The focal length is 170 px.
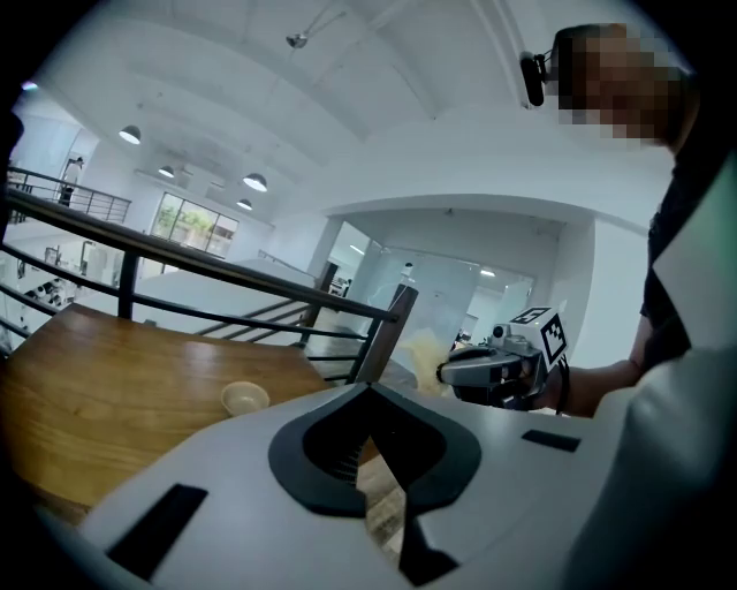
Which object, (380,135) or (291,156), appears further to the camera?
(291,156)

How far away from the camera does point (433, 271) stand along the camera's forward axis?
3.450 metres

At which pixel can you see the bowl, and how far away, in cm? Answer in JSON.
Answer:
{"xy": [244, 400], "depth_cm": 36.6}

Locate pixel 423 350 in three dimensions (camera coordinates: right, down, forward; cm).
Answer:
(7.0, 6.7, 20.2)

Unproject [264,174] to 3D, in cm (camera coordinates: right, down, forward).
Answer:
(-299.3, -357.7, 405.4)

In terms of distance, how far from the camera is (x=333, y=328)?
3.963 m

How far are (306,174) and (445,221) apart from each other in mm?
3812

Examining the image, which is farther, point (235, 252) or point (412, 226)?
point (235, 252)

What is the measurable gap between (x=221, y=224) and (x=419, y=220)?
22.898 feet

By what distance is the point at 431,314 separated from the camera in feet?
10.714

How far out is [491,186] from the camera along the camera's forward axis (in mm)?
1045

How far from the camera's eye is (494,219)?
86.66 inches

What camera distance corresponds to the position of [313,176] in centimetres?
386.1

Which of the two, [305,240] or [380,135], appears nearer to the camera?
[380,135]

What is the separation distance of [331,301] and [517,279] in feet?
11.908

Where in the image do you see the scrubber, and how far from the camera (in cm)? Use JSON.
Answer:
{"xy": [420, 350], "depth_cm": 20.3}

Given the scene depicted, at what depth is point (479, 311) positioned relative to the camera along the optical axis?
463.2cm

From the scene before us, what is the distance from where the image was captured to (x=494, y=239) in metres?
2.504

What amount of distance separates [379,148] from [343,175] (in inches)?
31.85
